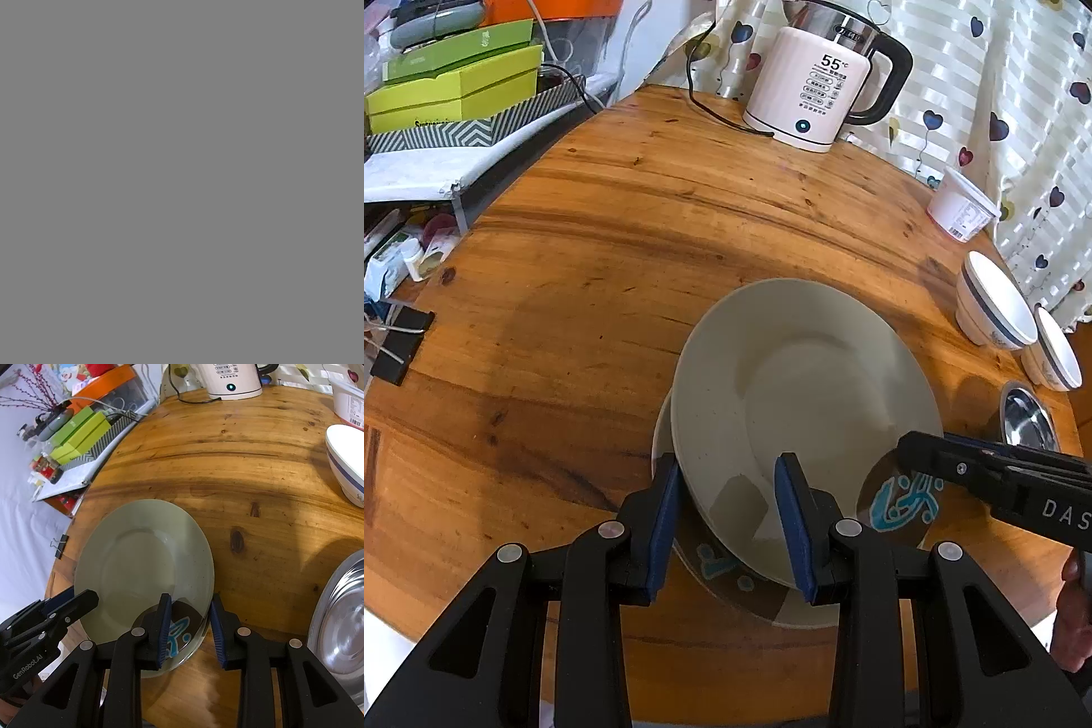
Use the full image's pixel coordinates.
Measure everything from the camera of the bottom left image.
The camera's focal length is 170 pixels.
Operator: Estimate the camera's range to the plain plate near (137, 571).
Robot: ~15.0 cm
Operator: Calculate the distance from the plain plate near (137, 571) to pixel (158, 627).
Robot: ~7.8 cm
Operator: Work out how far pixel (189, 497) is from the camera's viewpoint.
Robot: ~20.0 cm
Operator: Say which is more distant from the camera: pixel (128, 586) or pixel (81, 634).
Robot: pixel (81, 634)
Operator: From where this photo was taken, how far away is pixel (224, 651)?
Robot: ~6.5 cm
Operator: quick q: pixel (192, 530) farther from cam than pixel (158, 627)?
Robot: yes
Operator: Say the depth of pixel (224, 526).
Robot: ~16.7 cm
Operator: Pixel (192, 530) to pixel (224, 526), how far?
Robot: ~5.1 cm
